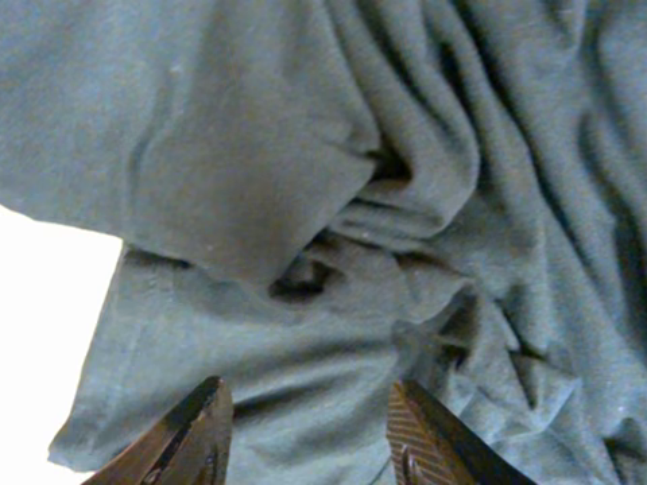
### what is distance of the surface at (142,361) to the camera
Approx. 182 mm.

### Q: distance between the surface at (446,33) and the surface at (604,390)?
Approx. 148 mm.

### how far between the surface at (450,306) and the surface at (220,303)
Approx. 89 mm.

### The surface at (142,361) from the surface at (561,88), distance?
Approx. 187 mm.

